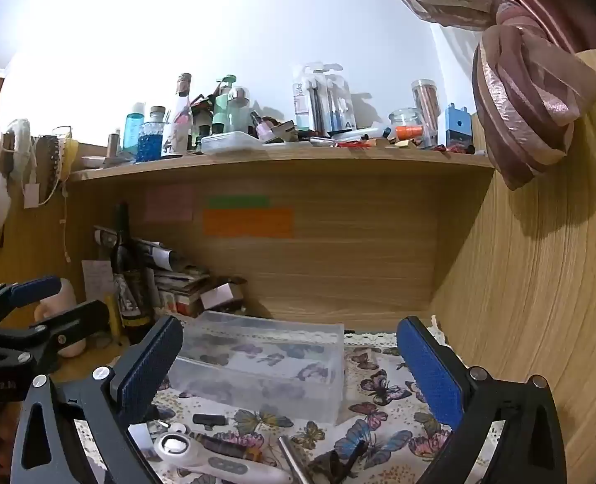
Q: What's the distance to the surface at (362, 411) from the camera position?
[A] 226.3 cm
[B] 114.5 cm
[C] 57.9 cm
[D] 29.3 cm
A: [D] 29.3 cm
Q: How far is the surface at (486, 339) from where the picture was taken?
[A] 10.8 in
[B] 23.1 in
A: [A] 10.8 in
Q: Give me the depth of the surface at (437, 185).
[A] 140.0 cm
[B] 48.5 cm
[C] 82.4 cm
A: [B] 48.5 cm
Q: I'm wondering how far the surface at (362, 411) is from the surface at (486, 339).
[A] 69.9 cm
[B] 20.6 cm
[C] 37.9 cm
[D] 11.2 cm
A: [B] 20.6 cm
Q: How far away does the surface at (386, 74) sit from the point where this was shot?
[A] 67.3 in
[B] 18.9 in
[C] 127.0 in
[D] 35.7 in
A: [B] 18.9 in
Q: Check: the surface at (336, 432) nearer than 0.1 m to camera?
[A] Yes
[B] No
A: [B] No
